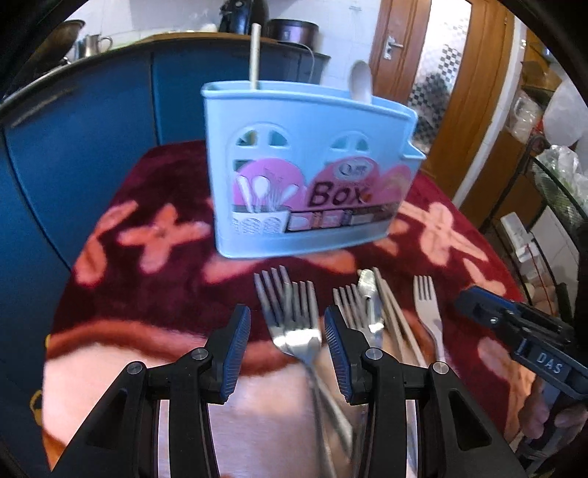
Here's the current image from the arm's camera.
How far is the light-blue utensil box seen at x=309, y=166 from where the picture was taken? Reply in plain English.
The depth of the light-blue utensil box seen at x=309, y=166 is 14.5 cm.
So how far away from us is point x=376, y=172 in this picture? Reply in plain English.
From the viewpoint of this photo, point x=376, y=172 is 16.4 cm away.
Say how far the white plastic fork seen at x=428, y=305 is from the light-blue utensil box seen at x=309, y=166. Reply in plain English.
The real-world distance between the white plastic fork seen at x=428, y=305 and the light-blue utensil box seen at x=309, y=166 is approximately 15.7 cm.
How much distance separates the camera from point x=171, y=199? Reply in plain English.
Point x=171, y=199 lies at roughly 24.5 cm from the camera.
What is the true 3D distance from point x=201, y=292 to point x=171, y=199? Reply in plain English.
As the crow flies, point x=201, y=292 to point x=171, y=199 is 14.4 cm.
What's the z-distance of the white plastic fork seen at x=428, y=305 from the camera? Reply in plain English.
The estimated depth of the white plastic fork seen at x=428, y=305 from the camera is 17.3 cm.
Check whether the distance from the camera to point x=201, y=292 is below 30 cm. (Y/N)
Y
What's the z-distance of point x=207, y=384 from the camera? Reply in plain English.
From the viewpoint of this photo, point x=207, y=384 is 6.5 cm away.
